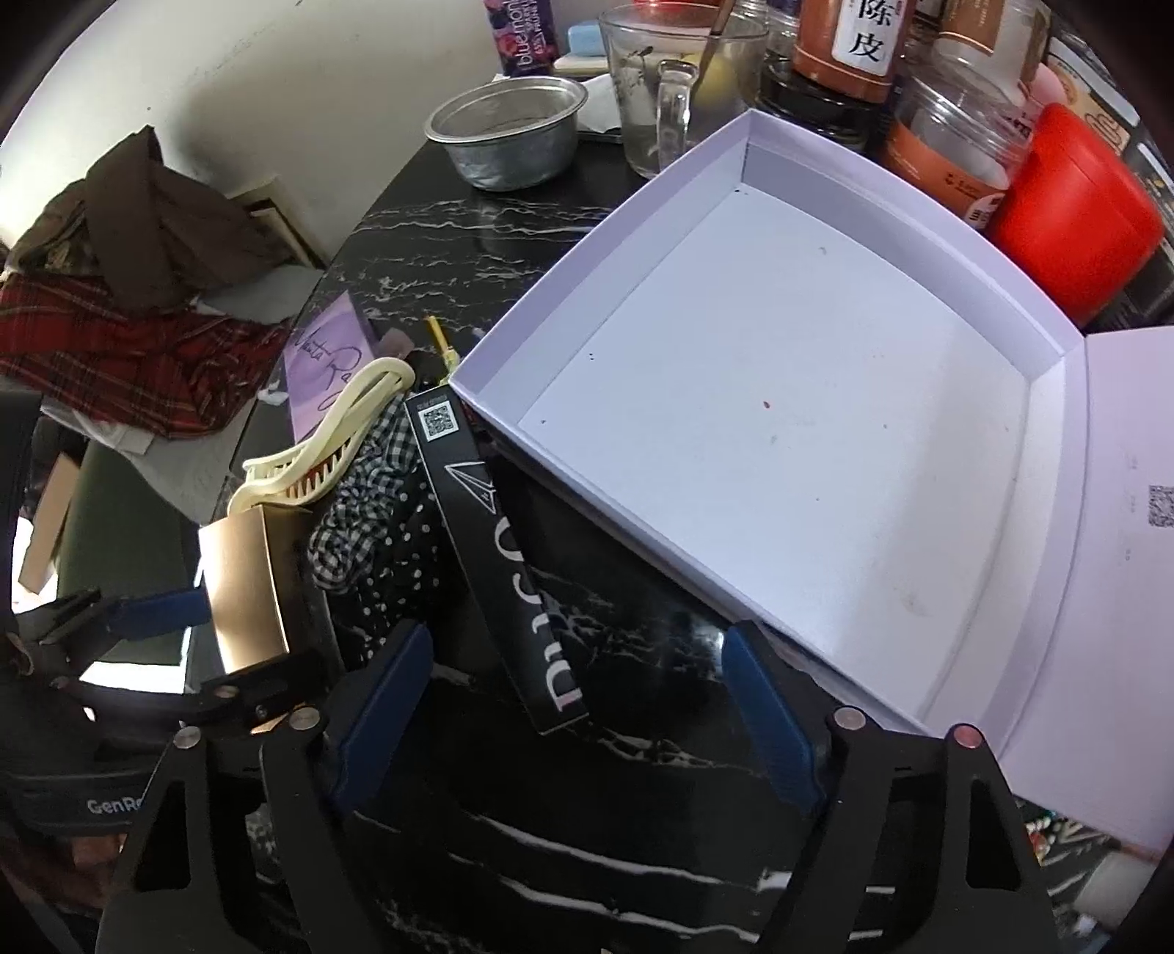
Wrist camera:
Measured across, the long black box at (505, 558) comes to 1.9 cm.
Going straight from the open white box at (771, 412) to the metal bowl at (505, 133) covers 19.3 cm.
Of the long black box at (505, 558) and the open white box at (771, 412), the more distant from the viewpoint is the open white box.
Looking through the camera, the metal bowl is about 17.4 cm away.
